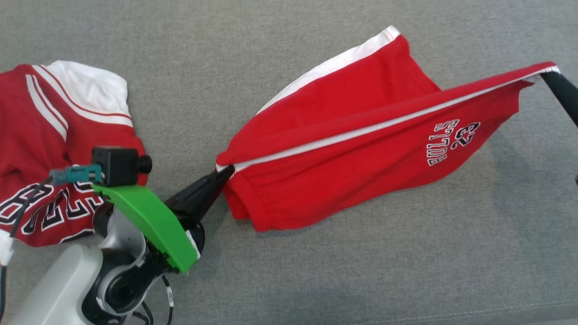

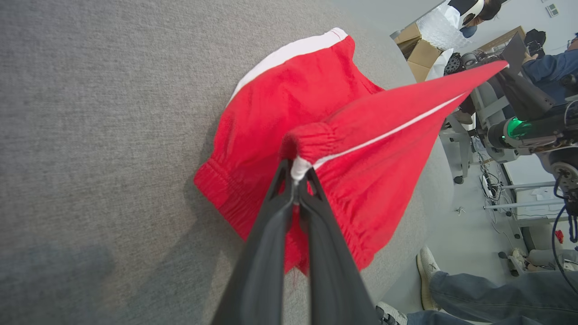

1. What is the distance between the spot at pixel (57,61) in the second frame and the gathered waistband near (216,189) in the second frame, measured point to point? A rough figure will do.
It's about 11 centimetres.
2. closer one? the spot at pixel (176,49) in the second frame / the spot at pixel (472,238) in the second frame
The spot at pixel (176,49) in the second frame, by the look of it.
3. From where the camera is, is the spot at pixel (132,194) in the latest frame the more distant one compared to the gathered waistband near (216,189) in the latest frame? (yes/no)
no
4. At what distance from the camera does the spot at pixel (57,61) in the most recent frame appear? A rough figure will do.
Somewhere near 11 centimetres.
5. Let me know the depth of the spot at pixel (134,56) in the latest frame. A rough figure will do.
The depth is 14 centimetres.
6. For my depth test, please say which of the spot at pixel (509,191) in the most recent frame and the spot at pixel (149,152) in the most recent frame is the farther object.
The spot at pixel (509,191) in the most recent frame, I'd say.
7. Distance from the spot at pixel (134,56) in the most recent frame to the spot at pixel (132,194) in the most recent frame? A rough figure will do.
Estimated: 9 centimetres.
